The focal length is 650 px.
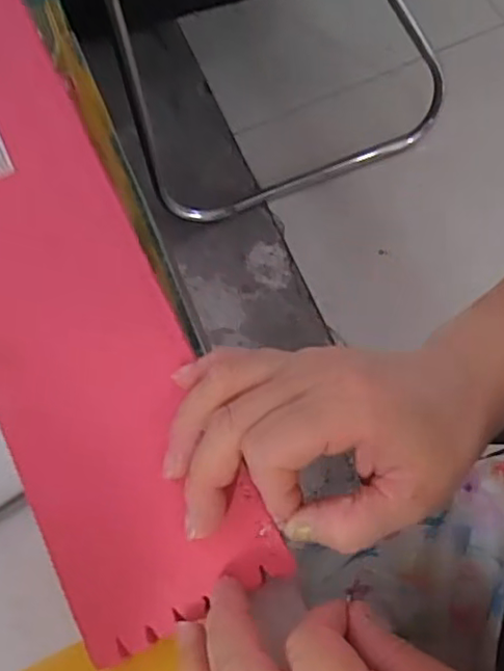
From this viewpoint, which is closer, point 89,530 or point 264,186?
point 89,530

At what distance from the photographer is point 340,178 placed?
46.33 inches

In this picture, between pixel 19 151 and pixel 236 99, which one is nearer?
pixel 19 151

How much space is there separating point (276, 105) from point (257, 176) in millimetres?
131

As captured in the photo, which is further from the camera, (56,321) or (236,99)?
(236,99)

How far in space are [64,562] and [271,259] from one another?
948 mm

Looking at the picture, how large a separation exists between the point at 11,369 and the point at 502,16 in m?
1.228

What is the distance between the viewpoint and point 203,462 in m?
0.235

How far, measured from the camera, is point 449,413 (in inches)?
9.09

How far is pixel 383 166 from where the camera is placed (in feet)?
3.779

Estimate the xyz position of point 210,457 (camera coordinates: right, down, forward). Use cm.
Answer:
(-1.3, 4.5, 23.4)

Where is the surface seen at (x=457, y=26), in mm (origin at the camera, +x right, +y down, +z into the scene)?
(379, -552, 1178)

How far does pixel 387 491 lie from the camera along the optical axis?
226mm

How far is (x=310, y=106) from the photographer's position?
4.101ft

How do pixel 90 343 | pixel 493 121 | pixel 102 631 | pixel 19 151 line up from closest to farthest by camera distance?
1. pixel 102 631
2. pixel 90 343
3. pixel 19 151
4. pixel 493 121

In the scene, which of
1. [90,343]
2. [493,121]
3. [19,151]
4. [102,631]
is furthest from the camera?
[493,121]

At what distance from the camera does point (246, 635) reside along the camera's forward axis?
20.1 cm

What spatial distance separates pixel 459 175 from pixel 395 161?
11.6 cm

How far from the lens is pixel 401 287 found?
107.7cm

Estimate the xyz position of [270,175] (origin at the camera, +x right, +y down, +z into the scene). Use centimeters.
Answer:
(4.7, -29.7, 126.8)

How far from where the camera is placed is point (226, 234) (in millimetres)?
1202

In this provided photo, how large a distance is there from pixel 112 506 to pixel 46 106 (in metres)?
0.193

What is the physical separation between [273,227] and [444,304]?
0.339 m
